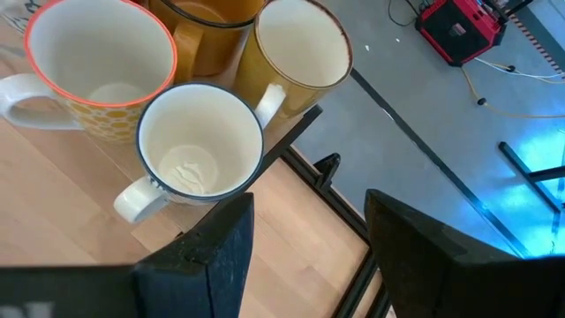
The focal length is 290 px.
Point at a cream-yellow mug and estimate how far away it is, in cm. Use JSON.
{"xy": [300, 44], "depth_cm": 24.5}
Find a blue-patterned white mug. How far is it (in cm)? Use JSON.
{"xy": [202, 145], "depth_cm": 25.1}
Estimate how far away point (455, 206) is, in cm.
191.6
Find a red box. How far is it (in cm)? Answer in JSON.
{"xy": [459, 26], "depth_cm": 205.9}
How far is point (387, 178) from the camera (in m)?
1.74
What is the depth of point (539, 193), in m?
2.36
